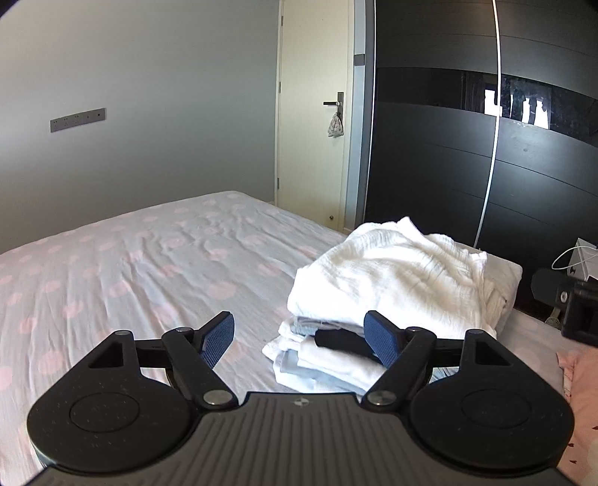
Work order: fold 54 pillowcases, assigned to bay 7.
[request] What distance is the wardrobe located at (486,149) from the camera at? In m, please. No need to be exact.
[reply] About 1.21 m
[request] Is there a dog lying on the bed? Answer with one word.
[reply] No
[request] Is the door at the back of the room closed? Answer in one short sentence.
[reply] Yes, the door is closed.
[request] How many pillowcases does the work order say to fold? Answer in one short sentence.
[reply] The work order says to fold 54 pillowcases.
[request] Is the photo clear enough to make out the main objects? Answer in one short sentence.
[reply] Yes, the main objects in the photo are clear enough to make out.
